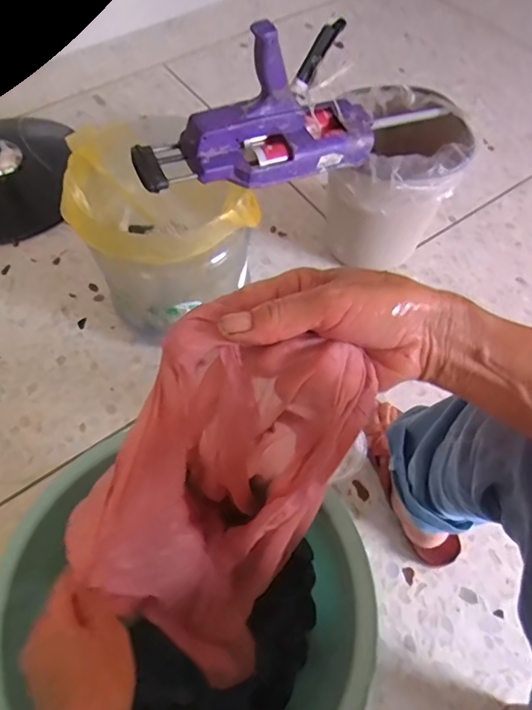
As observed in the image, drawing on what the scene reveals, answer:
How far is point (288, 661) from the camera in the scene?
0.55m

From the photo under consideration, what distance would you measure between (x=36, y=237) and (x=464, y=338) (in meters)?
0.99

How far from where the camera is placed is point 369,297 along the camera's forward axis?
10.13 inches

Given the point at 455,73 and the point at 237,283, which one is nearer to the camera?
the point at 237,283

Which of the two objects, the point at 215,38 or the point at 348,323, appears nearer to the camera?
the point at 348,323

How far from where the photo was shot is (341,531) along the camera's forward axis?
0.44 meters

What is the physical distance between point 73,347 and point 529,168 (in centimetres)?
112.4

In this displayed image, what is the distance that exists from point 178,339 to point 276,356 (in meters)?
0.05

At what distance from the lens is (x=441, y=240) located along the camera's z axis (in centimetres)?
105.7

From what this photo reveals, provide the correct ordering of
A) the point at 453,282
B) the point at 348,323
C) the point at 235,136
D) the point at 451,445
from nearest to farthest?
the point at 348,323
the point at 451,445
the point at 235,136
the point at 453,282

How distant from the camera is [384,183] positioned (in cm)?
75.5

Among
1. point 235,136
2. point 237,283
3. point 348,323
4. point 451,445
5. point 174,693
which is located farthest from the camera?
point 237,283

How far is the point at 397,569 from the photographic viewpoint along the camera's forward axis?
71.3 centimetres

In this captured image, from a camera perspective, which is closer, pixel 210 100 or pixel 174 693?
pixel 174 693

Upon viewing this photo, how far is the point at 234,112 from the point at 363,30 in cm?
121.8

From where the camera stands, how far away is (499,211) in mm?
1112

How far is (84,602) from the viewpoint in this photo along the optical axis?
351mm

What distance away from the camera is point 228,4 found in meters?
1.54

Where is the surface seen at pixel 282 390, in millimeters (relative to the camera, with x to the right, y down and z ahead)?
(9, 20, 275)

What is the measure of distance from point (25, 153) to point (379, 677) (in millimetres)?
1189

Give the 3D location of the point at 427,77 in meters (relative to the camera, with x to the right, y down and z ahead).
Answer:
(0.472, -0.811, 1.452)

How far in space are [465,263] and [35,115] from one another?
1.10 metres

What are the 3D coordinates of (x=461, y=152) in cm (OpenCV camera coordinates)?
(30.4, -31.4, 77.3)
